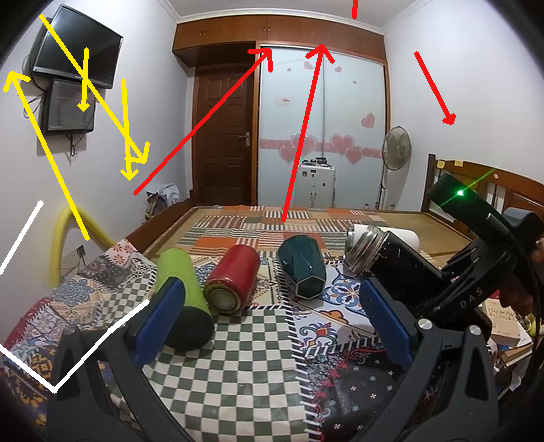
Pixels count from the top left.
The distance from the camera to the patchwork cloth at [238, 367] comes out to 17.1 cm.
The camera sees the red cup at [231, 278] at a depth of 24.3 cm.
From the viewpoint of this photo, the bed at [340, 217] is 126.5 cm away.
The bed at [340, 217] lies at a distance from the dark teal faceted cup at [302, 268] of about 106.3 cm.
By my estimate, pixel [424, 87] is 122.9 cm from the camera.
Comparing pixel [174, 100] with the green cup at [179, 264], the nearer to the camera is the green cup at [179, 264].
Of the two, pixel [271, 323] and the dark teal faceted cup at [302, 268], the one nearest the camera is pixel [271, 323].
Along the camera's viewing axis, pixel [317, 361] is 17.7 cm out.
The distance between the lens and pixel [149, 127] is 162.5 cm.
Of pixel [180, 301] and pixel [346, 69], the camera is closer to pixel [180, 301].
